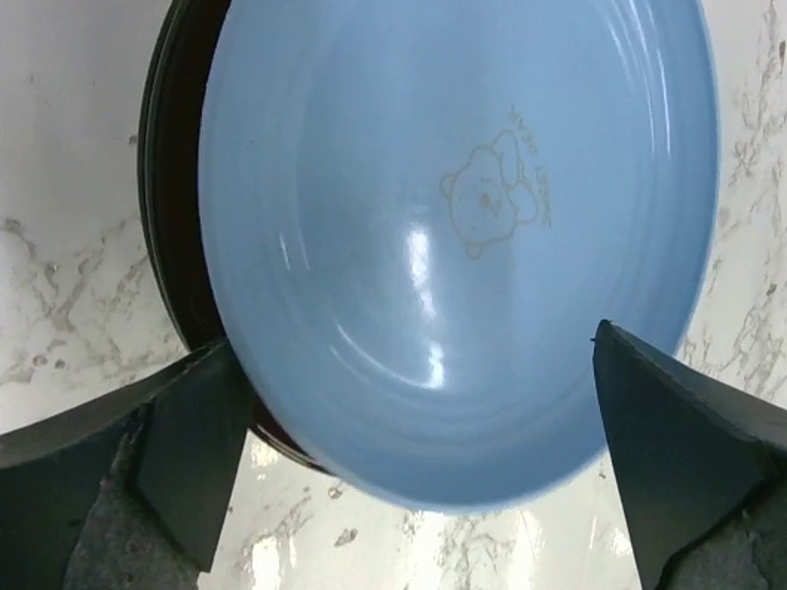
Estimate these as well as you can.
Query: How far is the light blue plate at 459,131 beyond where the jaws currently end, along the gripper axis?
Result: I'd say 6.6 centimeters.
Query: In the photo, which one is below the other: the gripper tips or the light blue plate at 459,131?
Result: In the photo, the gripper tips are below the light blue plate at 459,131.
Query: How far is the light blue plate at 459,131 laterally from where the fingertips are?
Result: About 1.1 centimeters to the right, I think.
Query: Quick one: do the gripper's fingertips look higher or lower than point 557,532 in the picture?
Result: In the picture, the gripper's fingertips appear higher than point 557,532.
